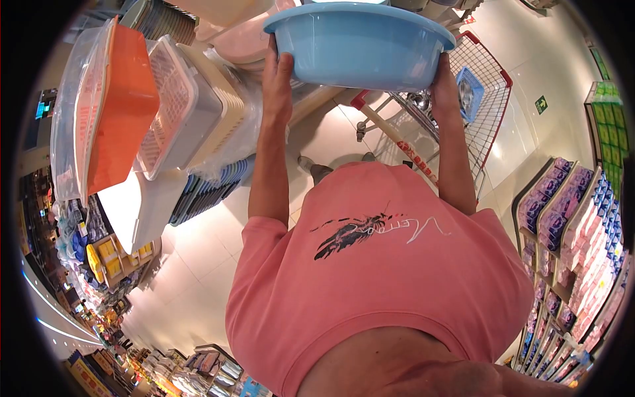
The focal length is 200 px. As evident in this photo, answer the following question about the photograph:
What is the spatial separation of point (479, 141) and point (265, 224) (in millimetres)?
897

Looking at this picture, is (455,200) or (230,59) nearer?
(455,200)

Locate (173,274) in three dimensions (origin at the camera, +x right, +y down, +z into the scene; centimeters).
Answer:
(-205.6, 95.9, 200.4)

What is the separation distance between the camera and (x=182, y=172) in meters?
0.580

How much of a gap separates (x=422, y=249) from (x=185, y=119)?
52.9 centimetres

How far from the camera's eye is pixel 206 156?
0.653m

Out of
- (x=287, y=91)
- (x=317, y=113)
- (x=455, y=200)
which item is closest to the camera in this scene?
(x=287, y=91)

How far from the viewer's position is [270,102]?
0.889 feet

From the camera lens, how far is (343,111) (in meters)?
1.359

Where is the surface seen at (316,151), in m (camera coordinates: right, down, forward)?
(-0.078, -0.374, 1.448)

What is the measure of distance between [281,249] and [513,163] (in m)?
2.080

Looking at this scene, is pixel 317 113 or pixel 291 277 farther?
pixel 317 113

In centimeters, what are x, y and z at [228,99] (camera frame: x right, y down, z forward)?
(-29.0, -30.5, 49.0)

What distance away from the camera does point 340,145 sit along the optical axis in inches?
55.97

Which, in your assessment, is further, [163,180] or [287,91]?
[163,180]

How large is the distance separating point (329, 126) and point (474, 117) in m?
0.980

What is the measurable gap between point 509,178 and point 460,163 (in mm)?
1724

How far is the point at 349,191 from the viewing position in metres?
0.379

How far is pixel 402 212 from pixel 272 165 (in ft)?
0.745

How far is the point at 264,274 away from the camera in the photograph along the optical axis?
10.20 inches

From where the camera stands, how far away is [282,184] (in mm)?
379

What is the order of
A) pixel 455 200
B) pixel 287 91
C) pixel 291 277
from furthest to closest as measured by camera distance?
pixel 455 200 → pixel 287 91 → pixel 291 277

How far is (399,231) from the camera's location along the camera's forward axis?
26.5cm
